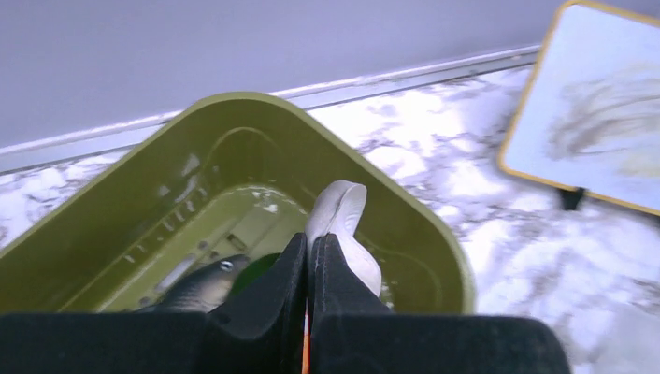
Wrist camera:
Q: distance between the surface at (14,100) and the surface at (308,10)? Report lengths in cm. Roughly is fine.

In the real scene, the surface at (14,100) and the surface at (308,10) are separated by 32 centimeters, point to point.

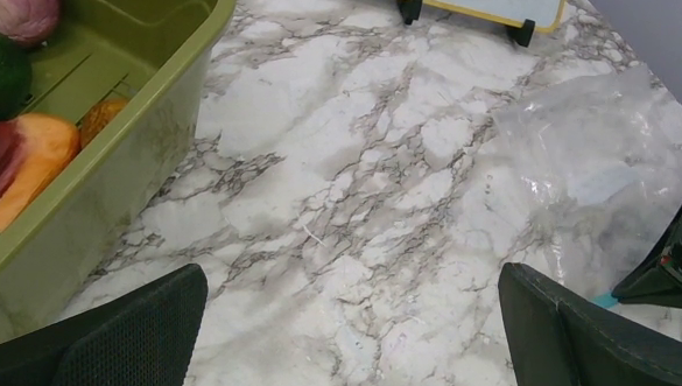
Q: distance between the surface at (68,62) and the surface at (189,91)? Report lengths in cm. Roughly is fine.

In the real scene, the surface at (68,62) and the surface at (189,91) are separated by 16 centimeters, point to point.

